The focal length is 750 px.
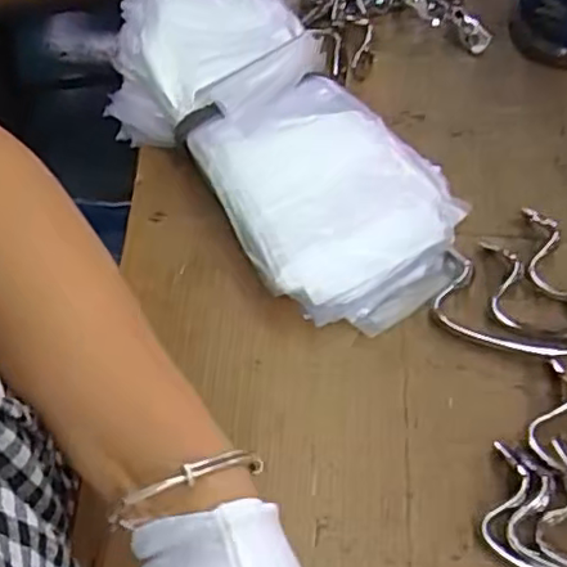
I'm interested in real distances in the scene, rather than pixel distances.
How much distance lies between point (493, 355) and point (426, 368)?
3.8 centimetres

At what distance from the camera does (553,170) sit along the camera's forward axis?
49.0cm

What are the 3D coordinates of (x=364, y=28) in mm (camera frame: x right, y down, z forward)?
(53, -172, 527)

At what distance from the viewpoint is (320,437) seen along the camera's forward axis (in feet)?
1.29

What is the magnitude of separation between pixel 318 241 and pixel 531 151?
0.17 m

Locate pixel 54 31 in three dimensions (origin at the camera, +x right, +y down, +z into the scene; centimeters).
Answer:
(-47.9, -52.6, 155.0)

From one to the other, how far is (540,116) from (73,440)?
1.226 feet

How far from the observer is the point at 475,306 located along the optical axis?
1.417ft

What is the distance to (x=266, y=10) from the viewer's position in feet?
1.60

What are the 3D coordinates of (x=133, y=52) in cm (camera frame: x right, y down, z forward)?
(-9.5, -14.5, 47.2)

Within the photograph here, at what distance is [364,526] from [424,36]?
0.34 metres

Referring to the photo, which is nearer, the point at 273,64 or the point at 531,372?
the point at 531,372

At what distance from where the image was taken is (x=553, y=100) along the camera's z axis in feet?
1.70

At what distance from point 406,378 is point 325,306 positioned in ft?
0.19

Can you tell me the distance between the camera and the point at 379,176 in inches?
16.98

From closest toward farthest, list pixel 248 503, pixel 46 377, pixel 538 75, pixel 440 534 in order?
pixel 248 503
pixel 46 377
pixel 440 534
pixel 538 75

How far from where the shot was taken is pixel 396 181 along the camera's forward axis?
429mm

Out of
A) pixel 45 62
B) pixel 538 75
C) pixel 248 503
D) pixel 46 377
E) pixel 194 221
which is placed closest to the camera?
pixel 248 503

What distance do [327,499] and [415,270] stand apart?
13.9 centimetres

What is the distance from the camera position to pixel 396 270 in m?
0.41

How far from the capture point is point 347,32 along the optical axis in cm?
53.0

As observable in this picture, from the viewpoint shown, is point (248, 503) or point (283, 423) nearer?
point (248, 503)
